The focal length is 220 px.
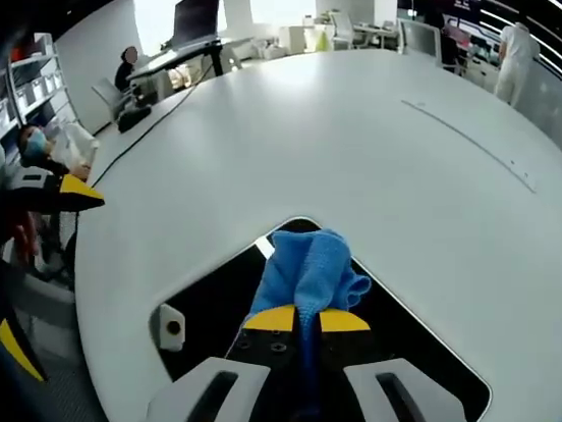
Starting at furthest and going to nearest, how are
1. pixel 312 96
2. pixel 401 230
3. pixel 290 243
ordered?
pixel 312 96, pixel 401 230, pixel 290 243

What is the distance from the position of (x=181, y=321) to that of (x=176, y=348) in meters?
0.021

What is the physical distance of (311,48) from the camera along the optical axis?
3534 millimetres

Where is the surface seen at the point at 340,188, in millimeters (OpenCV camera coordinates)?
(55, -22, 195)

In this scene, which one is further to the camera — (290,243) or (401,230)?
(401,230)

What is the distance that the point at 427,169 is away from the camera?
19.9 cm

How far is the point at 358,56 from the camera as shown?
23.02 inches

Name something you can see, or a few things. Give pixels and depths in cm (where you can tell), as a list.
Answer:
- cloth (305, 268): 11.6 cm
- mirror (212, 299)

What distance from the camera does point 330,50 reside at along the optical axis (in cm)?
285.3

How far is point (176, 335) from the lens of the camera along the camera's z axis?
123 millimetres

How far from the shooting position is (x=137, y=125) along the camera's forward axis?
0.397m

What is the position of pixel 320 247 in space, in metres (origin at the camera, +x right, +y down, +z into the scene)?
(0.022, 0.021, 0.121)

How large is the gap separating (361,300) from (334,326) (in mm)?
54

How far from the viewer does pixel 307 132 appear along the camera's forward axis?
0.859 ft

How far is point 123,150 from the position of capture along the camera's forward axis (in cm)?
32.8

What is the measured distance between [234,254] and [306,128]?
0.188 meters

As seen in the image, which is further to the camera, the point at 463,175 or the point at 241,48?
the point at 241,48

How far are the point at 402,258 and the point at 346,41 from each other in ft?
12.035
